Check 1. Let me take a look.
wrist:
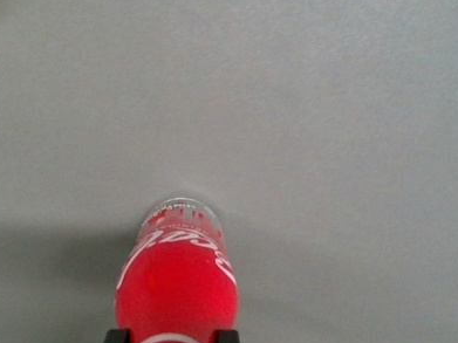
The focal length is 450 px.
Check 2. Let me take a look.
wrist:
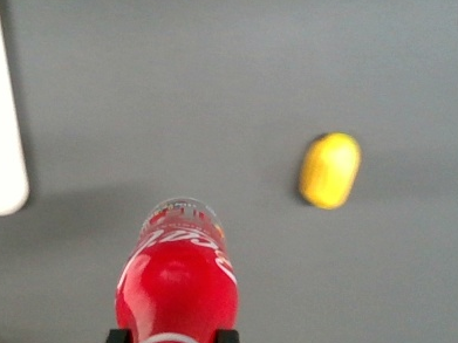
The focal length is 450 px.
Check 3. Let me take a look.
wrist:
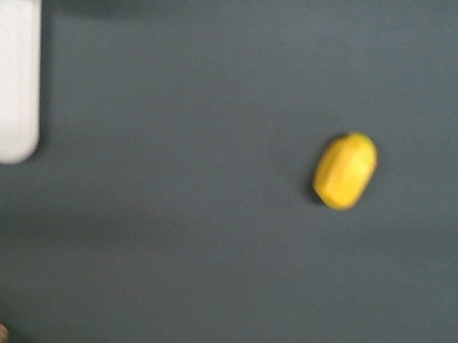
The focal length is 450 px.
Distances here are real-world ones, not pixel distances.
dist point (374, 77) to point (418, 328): 33.6 cm
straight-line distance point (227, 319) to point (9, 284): 26.6 cm
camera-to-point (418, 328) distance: 59.7 cm
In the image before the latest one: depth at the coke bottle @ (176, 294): 15.6 cm
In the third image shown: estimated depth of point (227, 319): 55.5 cm
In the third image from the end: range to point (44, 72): 26.9 cm
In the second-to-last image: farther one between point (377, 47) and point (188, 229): point (377, 47)
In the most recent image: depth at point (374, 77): 49.0 cm
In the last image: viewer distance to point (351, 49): 47.8 cm
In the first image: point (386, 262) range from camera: 31.3 cm
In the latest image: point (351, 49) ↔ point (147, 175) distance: 24.9 cm
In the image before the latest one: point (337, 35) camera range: 47.5 cm
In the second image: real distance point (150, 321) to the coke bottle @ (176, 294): 1.7 cm
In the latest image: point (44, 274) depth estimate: 50.6 cm
